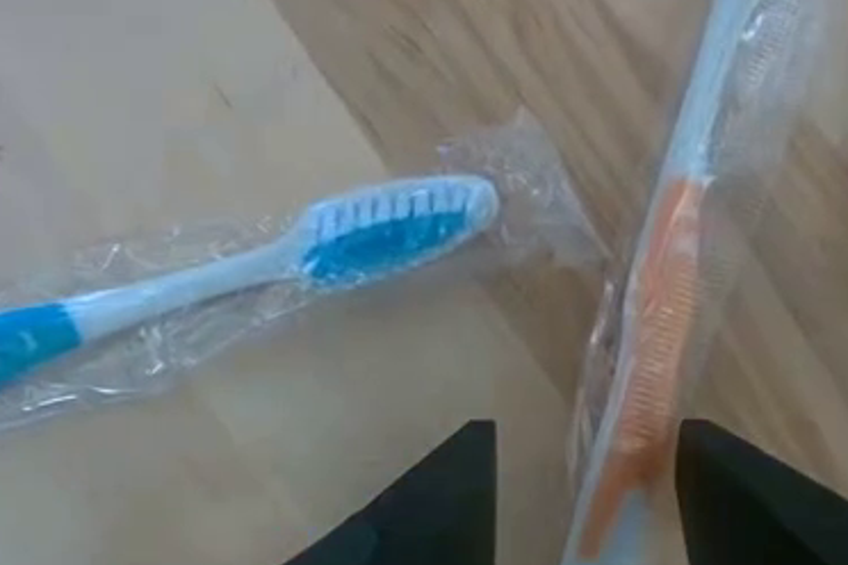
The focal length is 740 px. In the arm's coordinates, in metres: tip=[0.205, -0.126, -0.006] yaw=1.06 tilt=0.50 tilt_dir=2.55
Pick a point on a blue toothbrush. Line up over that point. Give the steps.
Blue toothbrush: at (140, 306)
Spot straight below the gripper: (593, 451)
Gap right in the picture ~ -0.071 m
Gap up in the picture ~ 0.022 m
Picture right, in the arm's axes = (cos(yaw), sin(yaw)) = (cos(1.06), sin(1.06)) = (0.489, 0.872)
Picture up, in the arm's axes = (-sin(yaw), cos(yaw)) = (-0.872, 0.489)
Move = gap right * picture right + gap up * picture up = -0.071 * (0.489, 0.872) + 0.022 * (-0.872, 0.489) = (-0.054, -0.051) m
Goal = tip + move = (0.205, -0.126) + (-0.054, -0.051) = (0.151, -0.177) m
Distance to move = sqrt((-0.054)**2 + (-0.051)**2) = 0.074 m
Lined up before the move (within 0.02 m)? 0.074 >= 0.02, so no
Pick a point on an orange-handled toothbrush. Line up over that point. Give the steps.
Orange-handled toothbrush: at (639, 363)
Spot straight below the gripper: (593, 451)
Gap right in the picture ~ 0.008 m
Gap up in the picture ~ 0.015 m
Picture right, in the arm's axes = (cos(yaw), sin(yaw)) = (cos(1.06), sin(1.06)) = (0.489, 0.872)
Picture up, in the arm's axes = (-sin(yaw), cos(yaw)) = (-0.872, 0.489)
Move = gap right * picture right + gap up * picture up = 0.008 * (0.489, 0.872) + 0.015 * (-0.872, 0.489) = (-0.009, 0.014) m
Goal = tip + move = (0.205, -0.126) + (-0.009, 0.014) = (0.196, -0.112) m
Distance to move = sqrt((-0.009)**2 + 0.014**2) = 0.017 m
Lined up before the move (within 0.02 m)? 0.017 < 0.02, so yes
